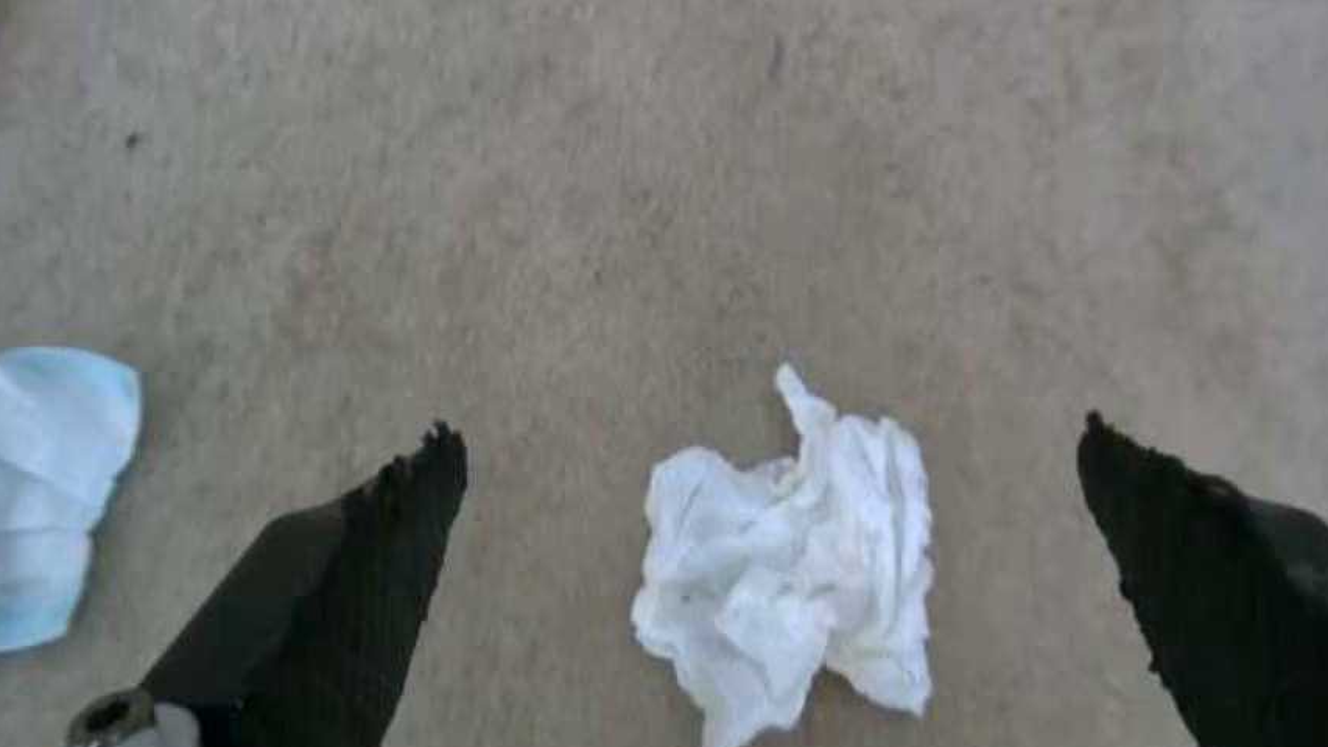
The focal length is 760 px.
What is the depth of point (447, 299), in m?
0.332
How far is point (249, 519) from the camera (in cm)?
31.1
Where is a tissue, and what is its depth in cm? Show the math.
Pixel: (785, 576)
Edge pixels: (635, 596), (932, 518)
Apparent size = √((932 - 635)² + (596 - 518)²) = 307 px
Actual size ≈ 11.1 cm
Depth = focal length × actual size / apparent size = 760 × 11.1 / 307 = 27.5 cm
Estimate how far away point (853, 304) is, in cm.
31.7
